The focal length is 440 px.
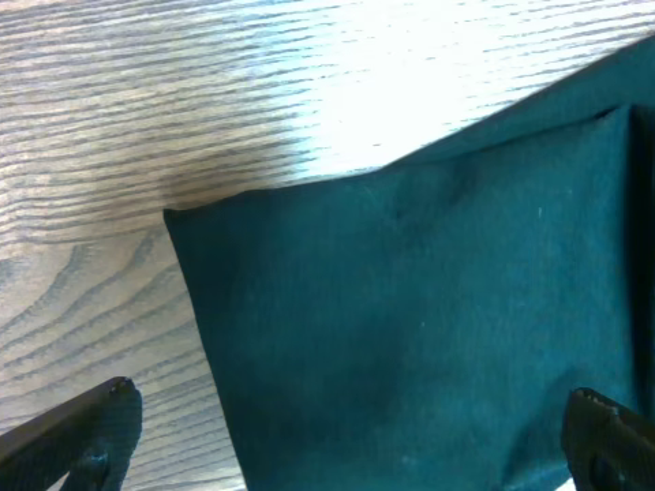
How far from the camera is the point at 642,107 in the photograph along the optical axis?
19.2 cm

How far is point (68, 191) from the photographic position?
186 millimetres

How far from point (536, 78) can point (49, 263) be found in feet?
0.730

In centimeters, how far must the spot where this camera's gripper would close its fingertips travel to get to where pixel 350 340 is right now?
11.1

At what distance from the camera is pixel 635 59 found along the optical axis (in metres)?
0.188

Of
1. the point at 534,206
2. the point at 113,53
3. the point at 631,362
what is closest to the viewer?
the point at 113,53

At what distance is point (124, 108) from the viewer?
18.1 centimetres

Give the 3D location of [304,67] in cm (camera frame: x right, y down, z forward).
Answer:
(-0.9, -7.3, 18.1)

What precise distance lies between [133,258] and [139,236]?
1.0 centimetres

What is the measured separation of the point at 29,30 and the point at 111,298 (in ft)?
0.354

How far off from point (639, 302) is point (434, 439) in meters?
0.123

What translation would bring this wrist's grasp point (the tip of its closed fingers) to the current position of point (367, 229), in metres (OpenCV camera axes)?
(0.013, -0.041, 0.101)

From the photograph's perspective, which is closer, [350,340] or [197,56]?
[197,56]

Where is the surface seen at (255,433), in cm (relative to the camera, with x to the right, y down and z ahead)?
(-3.4, 9.0, 21.3)

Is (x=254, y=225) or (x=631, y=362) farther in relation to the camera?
(x=631, y=362)

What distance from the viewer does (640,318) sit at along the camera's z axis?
212 mm

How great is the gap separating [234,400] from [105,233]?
0.093 metres

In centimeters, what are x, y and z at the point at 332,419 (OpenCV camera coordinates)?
(0.3, 8.4, 21.3)

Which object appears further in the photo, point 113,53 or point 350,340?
point 350,340

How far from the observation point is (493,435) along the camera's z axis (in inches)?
8.69

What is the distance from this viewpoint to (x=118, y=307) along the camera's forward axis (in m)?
0.197

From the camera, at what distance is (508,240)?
200 mm

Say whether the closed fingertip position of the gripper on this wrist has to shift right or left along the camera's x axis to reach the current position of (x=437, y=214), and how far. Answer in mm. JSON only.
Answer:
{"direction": "right", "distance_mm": 44}

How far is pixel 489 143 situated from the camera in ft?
0.629

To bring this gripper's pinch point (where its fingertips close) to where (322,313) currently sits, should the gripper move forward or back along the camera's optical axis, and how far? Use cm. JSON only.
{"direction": "forward", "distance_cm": 10.7}

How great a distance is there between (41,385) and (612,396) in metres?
0.277

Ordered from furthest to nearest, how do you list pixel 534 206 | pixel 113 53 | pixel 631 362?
pixel 631 362 → pixel 534 206 → pixel 113 53
